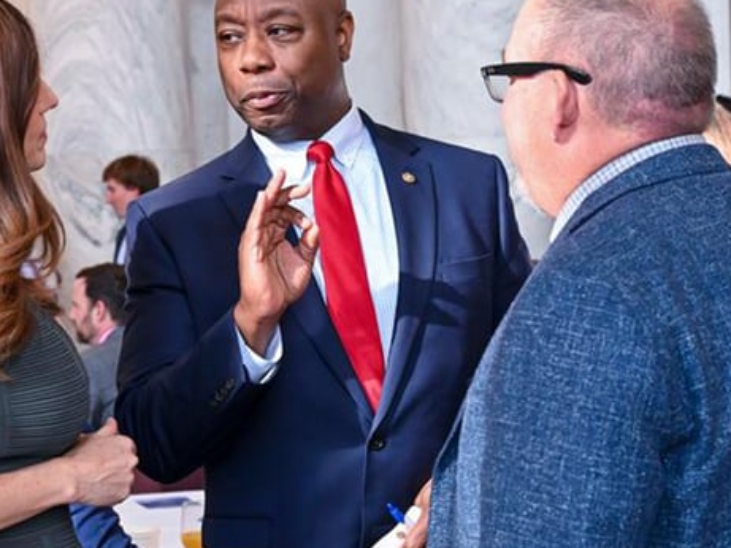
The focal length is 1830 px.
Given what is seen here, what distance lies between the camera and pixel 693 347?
1554 mm

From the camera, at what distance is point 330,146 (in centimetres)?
258

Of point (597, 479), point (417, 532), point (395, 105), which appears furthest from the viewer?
point (395, 105)

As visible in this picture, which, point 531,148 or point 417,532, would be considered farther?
point 417,532

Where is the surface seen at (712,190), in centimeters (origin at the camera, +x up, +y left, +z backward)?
(8, -32, -168)

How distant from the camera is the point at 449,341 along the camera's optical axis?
2.50 meters

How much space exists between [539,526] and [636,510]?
8 cm

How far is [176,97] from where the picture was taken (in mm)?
7643

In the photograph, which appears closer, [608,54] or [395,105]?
[608,54]

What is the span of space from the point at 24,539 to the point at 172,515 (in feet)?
6.95

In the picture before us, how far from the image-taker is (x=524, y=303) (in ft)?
5.23

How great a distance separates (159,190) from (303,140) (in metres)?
0.22

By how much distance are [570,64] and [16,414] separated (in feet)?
2.85

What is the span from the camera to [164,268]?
99.2 inches

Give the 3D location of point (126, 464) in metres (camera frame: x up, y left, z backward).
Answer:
(-0.24, 0.30, -2.29)

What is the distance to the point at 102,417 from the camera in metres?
5.09

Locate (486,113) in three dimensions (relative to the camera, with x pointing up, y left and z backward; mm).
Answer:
(630, -472, -7170)

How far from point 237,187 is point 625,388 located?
1.15m

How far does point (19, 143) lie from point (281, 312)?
0.40 meters

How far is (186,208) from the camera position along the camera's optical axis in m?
2.55

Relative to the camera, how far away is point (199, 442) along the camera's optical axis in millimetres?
2417

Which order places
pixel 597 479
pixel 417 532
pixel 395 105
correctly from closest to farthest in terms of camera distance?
1. pixel 597 479
2. pixel 417 532
3. pixel 395 105

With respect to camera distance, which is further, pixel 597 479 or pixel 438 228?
pixel 438 228
